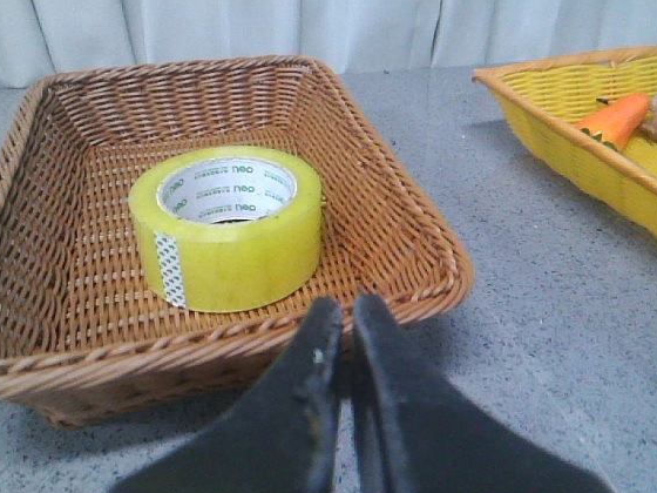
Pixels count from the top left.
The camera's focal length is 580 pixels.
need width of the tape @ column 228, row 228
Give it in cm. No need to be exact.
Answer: 10 cm
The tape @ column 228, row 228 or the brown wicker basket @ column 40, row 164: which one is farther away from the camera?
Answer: The brown wicker basket, by depth.
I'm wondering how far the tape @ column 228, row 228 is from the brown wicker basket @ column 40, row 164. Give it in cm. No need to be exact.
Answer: Best guess: 17 cm.
